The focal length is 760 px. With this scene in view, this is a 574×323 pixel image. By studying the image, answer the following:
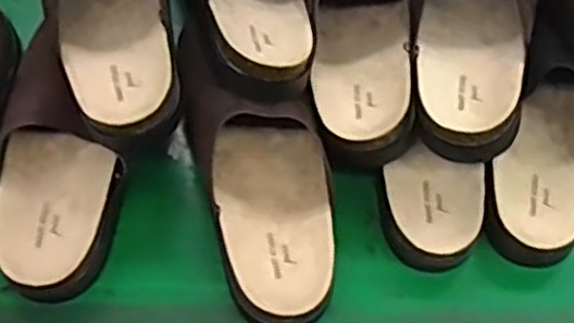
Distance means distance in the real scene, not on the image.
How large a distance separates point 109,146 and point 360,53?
0.228 m

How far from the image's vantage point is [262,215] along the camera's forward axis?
61.8 cm

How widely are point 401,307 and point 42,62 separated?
14.27 inches

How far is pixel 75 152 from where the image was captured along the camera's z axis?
63.9cm

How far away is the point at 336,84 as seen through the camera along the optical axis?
63.8 centimetres

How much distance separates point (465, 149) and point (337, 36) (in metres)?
0.162

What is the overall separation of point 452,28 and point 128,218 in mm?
318

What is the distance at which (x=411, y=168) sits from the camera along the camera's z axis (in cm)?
65.3

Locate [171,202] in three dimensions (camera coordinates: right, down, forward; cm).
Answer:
(-10.0, 3.6, 66.2)

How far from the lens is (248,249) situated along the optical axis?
23.49 inches

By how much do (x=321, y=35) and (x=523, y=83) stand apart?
18.5cm

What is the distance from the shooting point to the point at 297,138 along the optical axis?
0.656 metres

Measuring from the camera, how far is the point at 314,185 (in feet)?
2.072

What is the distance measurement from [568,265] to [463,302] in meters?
0.102

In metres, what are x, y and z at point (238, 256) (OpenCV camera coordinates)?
(-0.037, 0.073, 0.590)

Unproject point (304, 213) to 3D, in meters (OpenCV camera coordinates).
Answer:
(0.015, 0.042, 0.618)

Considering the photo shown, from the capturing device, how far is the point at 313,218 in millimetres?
610

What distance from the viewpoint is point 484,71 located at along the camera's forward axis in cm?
61.8
